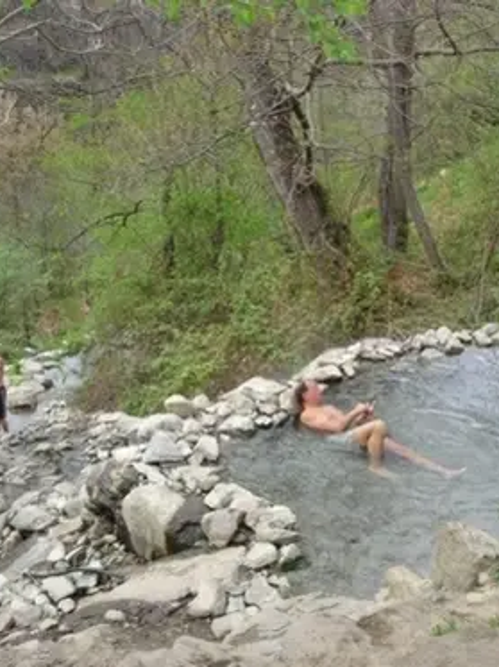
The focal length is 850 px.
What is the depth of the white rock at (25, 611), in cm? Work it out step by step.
Edge pixels: (10, 611), (42, 611)
Physical size ≈ 23.0 cm
Size in the image = 42 - 10 = 32 px
Depth = focal length × physical size / size in the image = 850 × 23.0 / 32 = 610.9 cm
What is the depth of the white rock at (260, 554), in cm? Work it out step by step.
Edge pixels: (244, 557), (278, 556)
Physical size ≈ 25.0 cm
Size in the image = √((278 - 244)² + (557 - 556)²) = 34 px
Depth = focal length × physical size / size in the image = 850 × 25.0 / 34 = 625.0 cm
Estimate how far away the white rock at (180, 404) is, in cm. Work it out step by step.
Edge pixels: (164, 400), (196, 412)
Physical size ≈ 39.0 cm
Size in the image = √((196 - 164)² + (412 - 400)²) = 34 px
Depth = focal length × physical size / size in the image = 850 × 39.0 / 34 = 975.0 cm
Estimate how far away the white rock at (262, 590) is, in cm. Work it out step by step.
Edge pixels: (254, 576), (277, 600)
Physical size ≈ 22.8 cm
Size in the image = √((277 - 254)² + (600 - 576)²) = 33 px
Depth = focal length × physical size / size in the image = 850 × 22.8 / 33 = 587.3 cm
